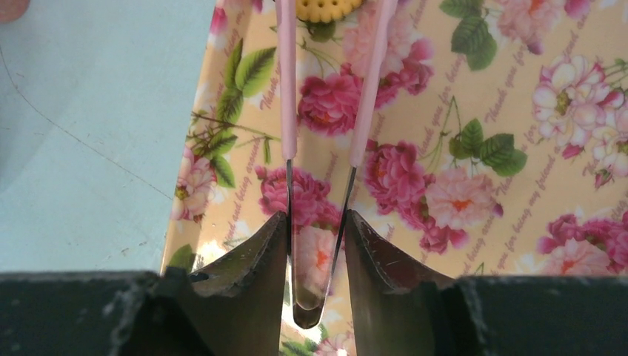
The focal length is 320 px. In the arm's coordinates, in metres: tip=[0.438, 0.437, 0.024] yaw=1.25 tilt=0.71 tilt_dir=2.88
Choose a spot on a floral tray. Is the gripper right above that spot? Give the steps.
Floral tray: at (491, 188)
Going straight down, the gripper lands at: (316, 211)
Error right in the image ≈ 0.083 m
Error up in the image ≈ 0.012 m
Image right, in the arm's axes = (cos(yaw), sin(yaw)) = (cos(1.25), sin(1.25)) = (0.315, 0.949)
Image up, in the arm's axes = (-sin(yaw), cos(yaw)) = (-0.949, 0.315)
Move = error right * image right + error up * image up = 0.083 * (0.315, 0.949) + 0.012 * (-0.949, 0.315) = (0.015, 0.083) m
Goal = tip + move = (0.438, 0.437) + (0.015, 0.083) = (0.453, 0.520) m
Distance to move = sqrt(0.015^2 + 0.083^2) = 0.084 m
Lined up (within 0.02 m)? 0.084 >= 0.02, so no
